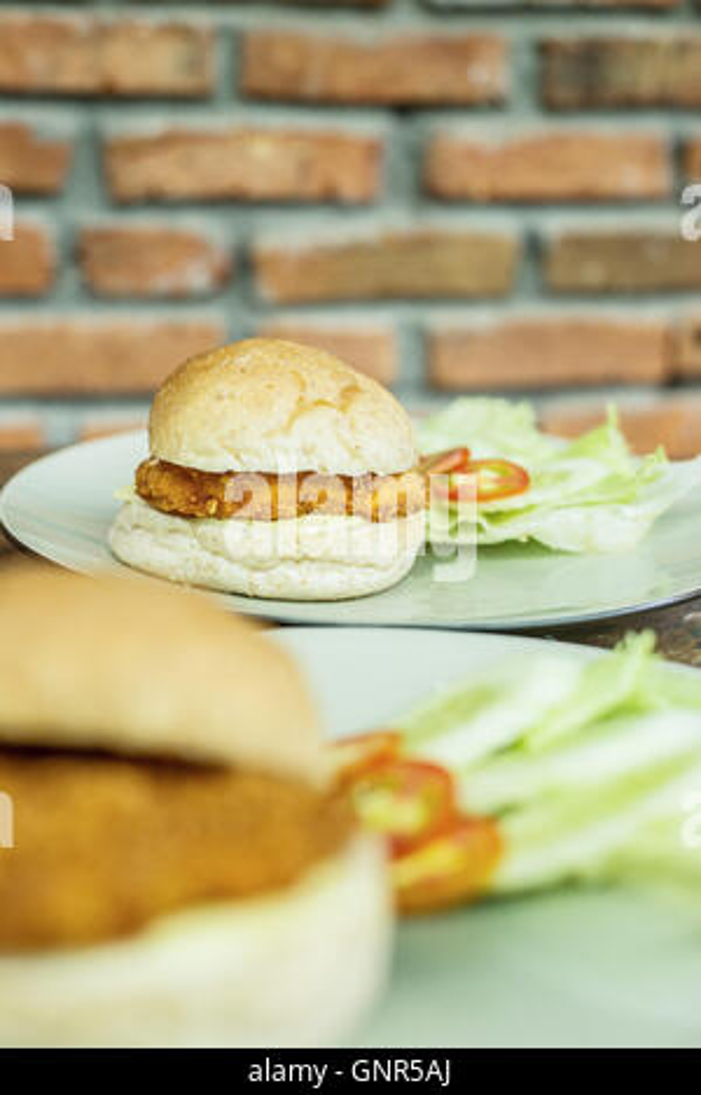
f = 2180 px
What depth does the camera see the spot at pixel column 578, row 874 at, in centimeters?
Somewhere near 54.7cm.
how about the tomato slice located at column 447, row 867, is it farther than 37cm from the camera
Yes.
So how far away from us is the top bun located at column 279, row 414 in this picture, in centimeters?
Somewhere near 78.4cm.
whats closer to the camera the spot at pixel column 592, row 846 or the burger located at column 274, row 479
The spot at pixel column 592, row 846 is the nearer one.
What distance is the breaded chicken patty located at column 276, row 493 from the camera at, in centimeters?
Somewhere near 78.3cm.
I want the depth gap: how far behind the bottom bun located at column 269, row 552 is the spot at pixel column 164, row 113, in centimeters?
Around 30.6cm deeper.
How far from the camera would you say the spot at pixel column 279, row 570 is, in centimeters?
Maybe 77.3cm.
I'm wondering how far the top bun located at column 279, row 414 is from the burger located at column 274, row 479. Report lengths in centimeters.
approx 2.4cm
